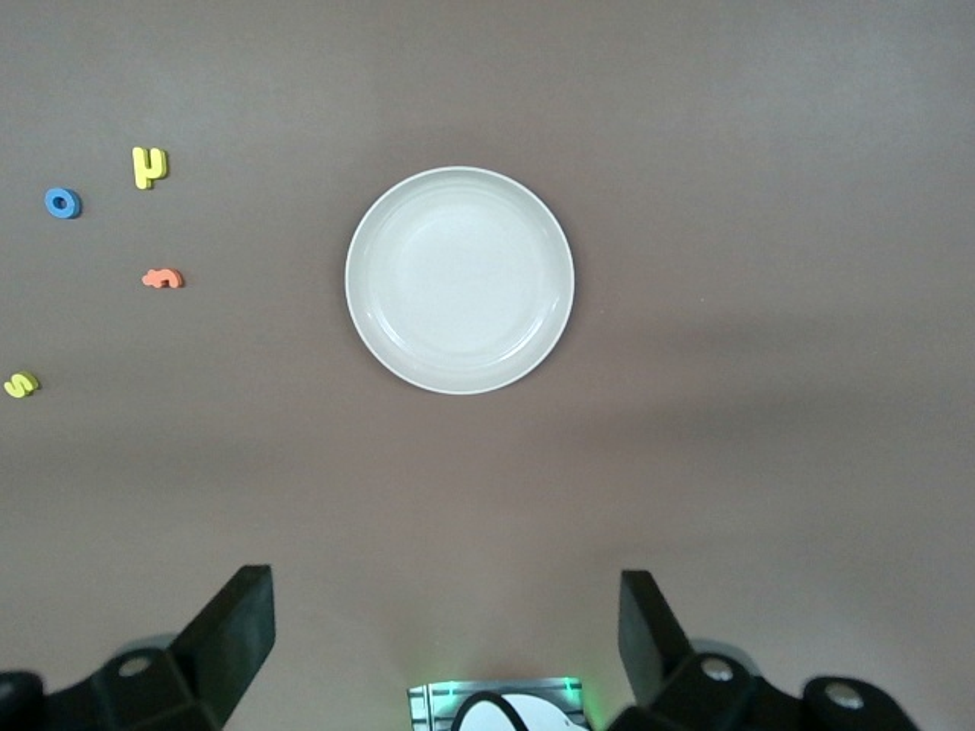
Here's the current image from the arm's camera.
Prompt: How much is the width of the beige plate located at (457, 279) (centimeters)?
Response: Probably around 20 cm.

